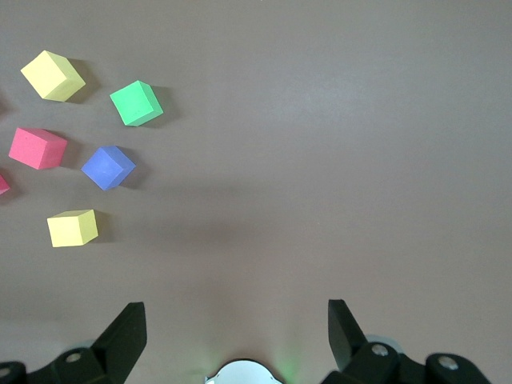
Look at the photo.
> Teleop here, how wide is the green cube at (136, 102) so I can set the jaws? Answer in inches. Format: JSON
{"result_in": 2.9}
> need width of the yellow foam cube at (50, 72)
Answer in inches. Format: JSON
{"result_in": 3.2}
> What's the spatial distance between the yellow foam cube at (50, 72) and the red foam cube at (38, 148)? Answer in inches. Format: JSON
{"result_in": 5.6}
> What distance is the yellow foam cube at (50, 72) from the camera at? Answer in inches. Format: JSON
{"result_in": 21.7}
